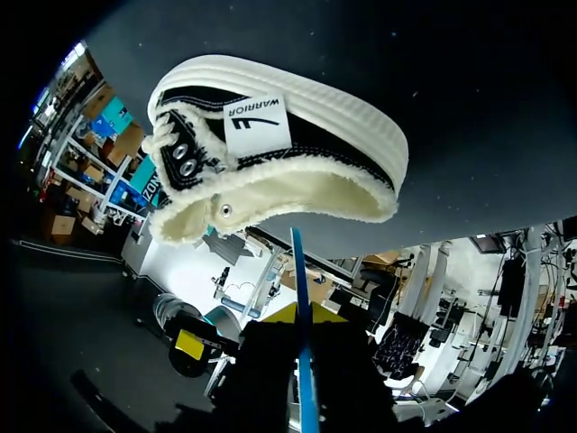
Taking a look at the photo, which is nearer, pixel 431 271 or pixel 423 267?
pixel 423 267

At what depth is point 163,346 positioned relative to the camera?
259.3 cm

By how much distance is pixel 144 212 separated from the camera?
113.09 inches

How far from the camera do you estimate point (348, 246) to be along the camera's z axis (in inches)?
16.05

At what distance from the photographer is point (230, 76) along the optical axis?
88 mm

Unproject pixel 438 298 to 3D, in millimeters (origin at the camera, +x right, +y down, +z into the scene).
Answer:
(1183, 582, 1237)

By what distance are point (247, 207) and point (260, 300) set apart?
5.552ft

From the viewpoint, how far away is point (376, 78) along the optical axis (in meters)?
0.072

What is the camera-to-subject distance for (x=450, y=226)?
0.496 ft

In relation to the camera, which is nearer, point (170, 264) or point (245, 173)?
point (245, 173)

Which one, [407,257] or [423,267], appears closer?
[423,267]

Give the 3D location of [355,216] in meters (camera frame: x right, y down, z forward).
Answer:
(0.040, -0.011, 0.136)

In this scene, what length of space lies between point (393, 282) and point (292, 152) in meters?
2.522

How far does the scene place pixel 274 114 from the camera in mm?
85

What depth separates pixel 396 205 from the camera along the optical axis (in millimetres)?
104

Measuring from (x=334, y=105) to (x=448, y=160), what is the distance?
0.274 feet

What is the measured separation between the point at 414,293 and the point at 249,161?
1707 millimetres
